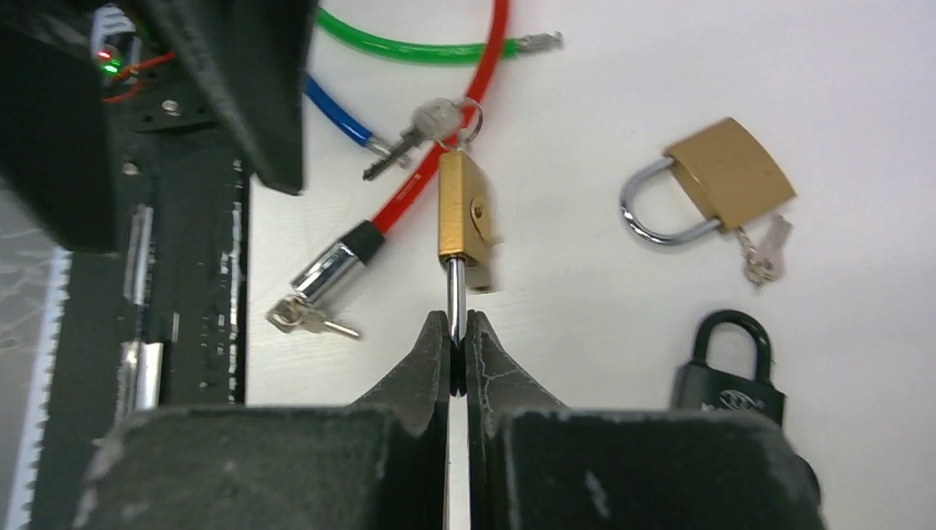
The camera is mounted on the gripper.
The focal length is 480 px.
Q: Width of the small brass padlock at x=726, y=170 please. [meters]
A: approx. 0.063 meters
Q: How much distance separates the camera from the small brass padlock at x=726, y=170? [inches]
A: approx. 11.6 inches
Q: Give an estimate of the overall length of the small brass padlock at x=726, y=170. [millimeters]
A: approx. 97 millimeters
